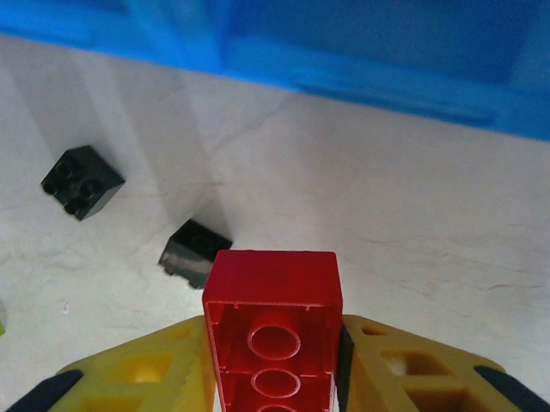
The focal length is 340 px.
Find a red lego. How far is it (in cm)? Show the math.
Location: (271, 304)
Endpoints: (209, 331), (339, 331)
Size in pixels = 339 - 209 = 130 px
Actual size ~ 3.1 cm
Depth = focal length * actual size / size in pixels = 340 * 3.1 / 130 = 8.1 cm
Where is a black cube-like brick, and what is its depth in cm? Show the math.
Location: (81, 180)
Endpoints: (61, 203), (102, 160)
Size in pixels = sqrt((102 - 61)**2 + (203 - 160)**2) = 59 px
Actual size ~ 3.5 cm
Depth = focal length * actual size / size in pixels = 340 * 3.5 / 59 = 20.2 cm
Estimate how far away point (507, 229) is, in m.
0.187
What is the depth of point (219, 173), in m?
0.200
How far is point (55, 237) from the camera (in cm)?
23.1
